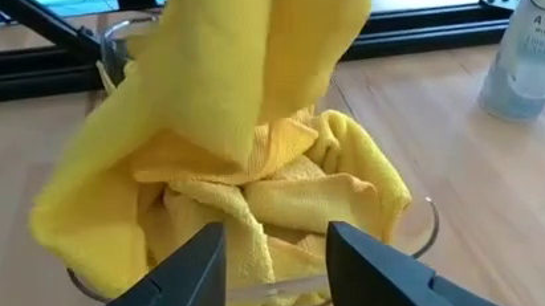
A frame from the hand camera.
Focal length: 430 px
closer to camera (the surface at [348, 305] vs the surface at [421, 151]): The surface at [348, 305]
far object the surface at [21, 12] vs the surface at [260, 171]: The surface at [21, 12]
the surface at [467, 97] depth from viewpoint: 46 cm
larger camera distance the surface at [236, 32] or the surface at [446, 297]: The surface at [236, 32]
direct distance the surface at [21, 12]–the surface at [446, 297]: 43 cm
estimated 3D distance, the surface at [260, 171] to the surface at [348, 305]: 14 cm
